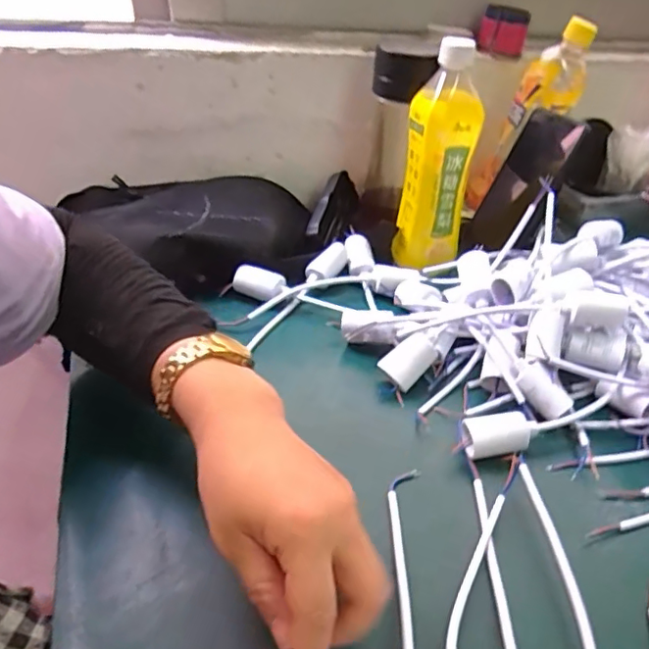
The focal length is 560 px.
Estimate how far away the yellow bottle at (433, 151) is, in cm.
54.4
